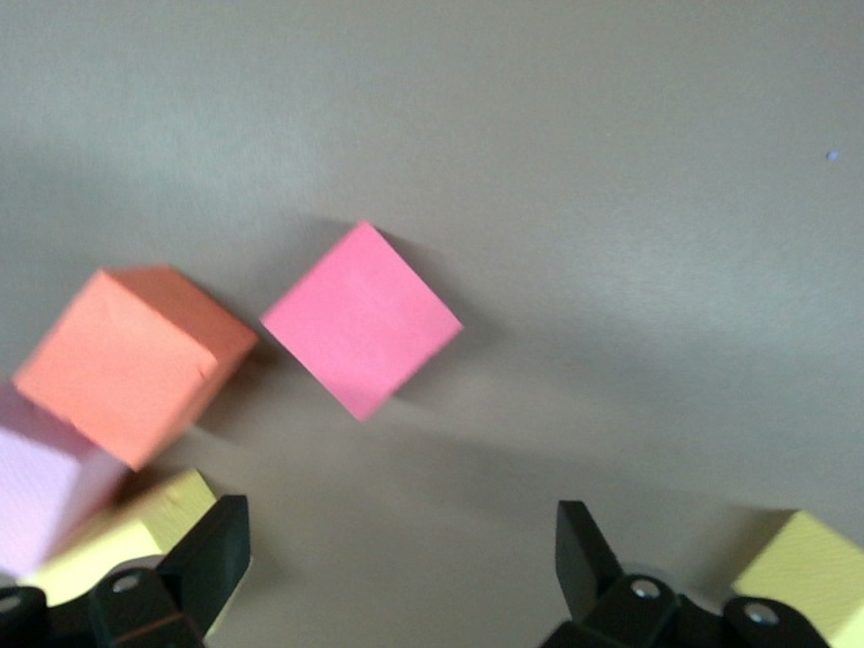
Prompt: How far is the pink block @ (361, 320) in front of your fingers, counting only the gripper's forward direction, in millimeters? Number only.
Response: 58

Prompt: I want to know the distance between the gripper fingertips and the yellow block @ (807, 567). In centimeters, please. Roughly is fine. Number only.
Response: 25

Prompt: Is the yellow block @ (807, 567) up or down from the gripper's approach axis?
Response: down

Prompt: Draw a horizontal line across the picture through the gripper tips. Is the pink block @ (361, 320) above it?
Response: yes

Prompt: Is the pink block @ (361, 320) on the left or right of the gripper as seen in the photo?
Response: left

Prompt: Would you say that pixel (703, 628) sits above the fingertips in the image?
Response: no

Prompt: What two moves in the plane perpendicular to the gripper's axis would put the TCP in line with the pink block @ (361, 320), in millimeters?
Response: left by 21 / up by 61

